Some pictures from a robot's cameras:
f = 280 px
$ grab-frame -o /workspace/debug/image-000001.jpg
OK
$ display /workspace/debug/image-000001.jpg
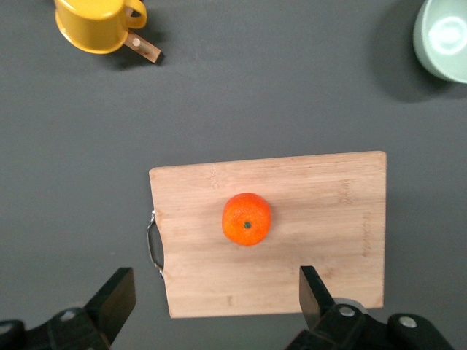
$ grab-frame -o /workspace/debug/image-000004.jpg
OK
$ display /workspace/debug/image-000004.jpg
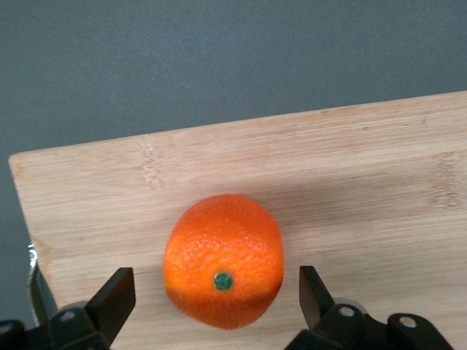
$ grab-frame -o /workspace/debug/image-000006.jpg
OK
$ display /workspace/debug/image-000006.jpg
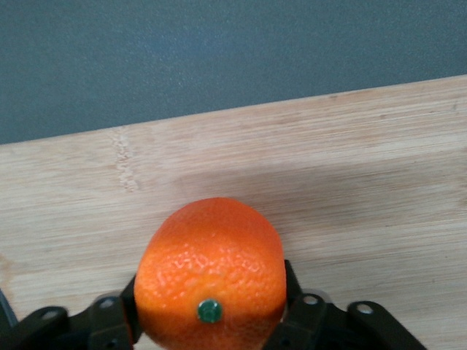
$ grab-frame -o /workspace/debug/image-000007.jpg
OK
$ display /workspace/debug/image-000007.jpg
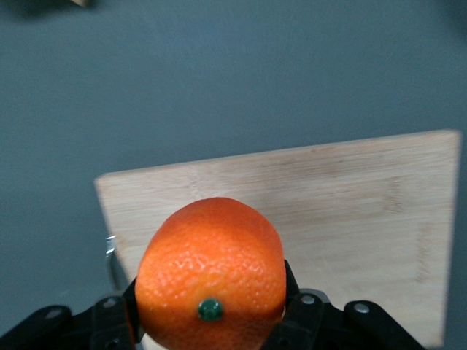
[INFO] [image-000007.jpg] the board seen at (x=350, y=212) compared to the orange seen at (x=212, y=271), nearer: orange
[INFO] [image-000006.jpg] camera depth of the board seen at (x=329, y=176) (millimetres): 146
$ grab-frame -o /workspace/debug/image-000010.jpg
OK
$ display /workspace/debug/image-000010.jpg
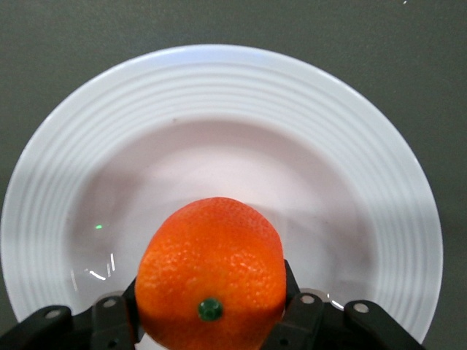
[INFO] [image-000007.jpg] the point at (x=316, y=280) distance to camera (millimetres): 289
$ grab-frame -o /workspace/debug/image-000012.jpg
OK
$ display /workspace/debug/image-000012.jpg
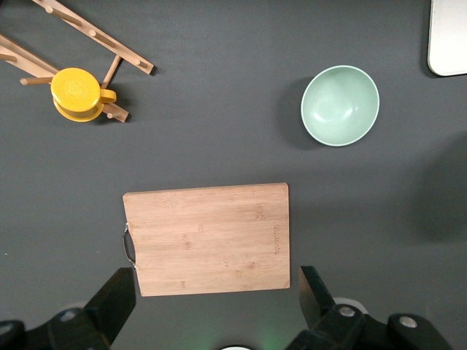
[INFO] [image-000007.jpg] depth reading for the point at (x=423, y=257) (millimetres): 279
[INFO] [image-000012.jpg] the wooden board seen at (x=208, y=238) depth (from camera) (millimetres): 586
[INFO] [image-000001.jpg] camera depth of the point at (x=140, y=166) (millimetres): 412
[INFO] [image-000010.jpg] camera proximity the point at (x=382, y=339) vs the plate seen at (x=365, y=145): point at (x=382, y=339)
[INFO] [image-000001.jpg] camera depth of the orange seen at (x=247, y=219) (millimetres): 352
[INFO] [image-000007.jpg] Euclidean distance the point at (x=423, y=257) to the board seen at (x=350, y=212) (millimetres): 92
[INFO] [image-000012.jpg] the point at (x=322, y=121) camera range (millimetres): 528
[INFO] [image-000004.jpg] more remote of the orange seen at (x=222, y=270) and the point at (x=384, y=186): point at (x=384, y=186)
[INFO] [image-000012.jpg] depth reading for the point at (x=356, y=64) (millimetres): 514
